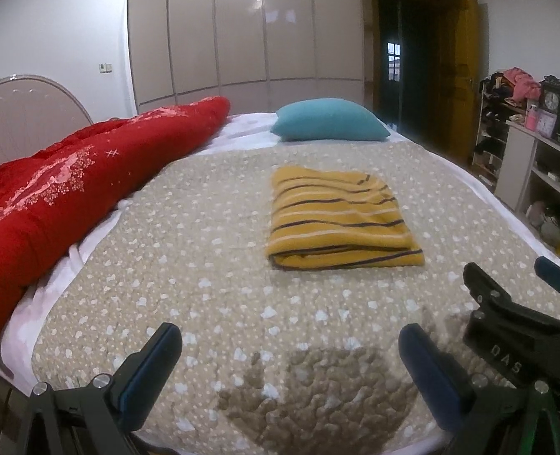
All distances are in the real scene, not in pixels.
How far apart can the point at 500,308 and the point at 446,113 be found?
316.0cm

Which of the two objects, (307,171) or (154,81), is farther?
(154,81)

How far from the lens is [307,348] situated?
9.16 inches

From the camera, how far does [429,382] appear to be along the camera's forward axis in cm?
6.7

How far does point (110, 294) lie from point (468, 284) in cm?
41.8

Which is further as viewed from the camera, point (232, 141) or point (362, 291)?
point (232, 141)

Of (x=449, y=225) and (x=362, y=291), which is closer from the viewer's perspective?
(x=362, y=291)

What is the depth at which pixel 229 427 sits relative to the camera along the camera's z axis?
0.17 metres

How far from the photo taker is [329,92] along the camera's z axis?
207.3cm

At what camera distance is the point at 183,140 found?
806 mm

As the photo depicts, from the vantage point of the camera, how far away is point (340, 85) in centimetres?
203.1

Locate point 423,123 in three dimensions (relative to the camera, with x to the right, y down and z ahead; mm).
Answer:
(1872, -1435, 2854)

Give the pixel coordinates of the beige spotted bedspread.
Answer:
[210, 262]

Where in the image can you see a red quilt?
(64, 204)

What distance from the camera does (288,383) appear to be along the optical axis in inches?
8.05

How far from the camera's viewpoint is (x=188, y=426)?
170 mm

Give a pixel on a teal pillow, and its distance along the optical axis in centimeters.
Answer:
[332, 122], 85.2 centimeters

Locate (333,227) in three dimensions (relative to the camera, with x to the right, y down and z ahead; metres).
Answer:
(0.069, -0.001, 0.328)

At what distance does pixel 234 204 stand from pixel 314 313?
308 mm

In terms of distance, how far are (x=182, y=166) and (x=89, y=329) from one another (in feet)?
1.81
